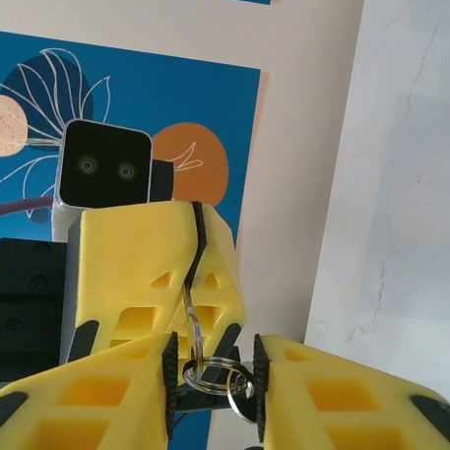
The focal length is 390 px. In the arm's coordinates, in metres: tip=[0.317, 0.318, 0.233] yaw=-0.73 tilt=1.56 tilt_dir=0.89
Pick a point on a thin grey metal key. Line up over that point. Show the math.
Thin grey metal key: pixel (192, 322)
Where the gripper would land: right of the image
Offset right in the image ≈ -0.003 m
Offset up in the image ≈ 0.011 m
Image right, in the arm's axes = (cos(yaw), sin(yaw)) = (cos(-0.73), sin(-0.73)) = (0.745, -0.667)
Image up, in the arm's axes = (-sin(yaw), cos(yaw)) = (0.667, 0.745)
Move = offset right × image right + offset up × image up = -0.003 × (0.745, -0.667) + 0.011 × (0.667, 0.745) = (0.005, 0.010) m
New position = tip + move = (0.317, 0.318) + (0.005, 0.010) = (0.322, 0.328) m
Length of the move = √(0.005² + 0.010²) = 0.011 m
Lined up already (within 0.02 m)? 0.011 < 0.02, so yes
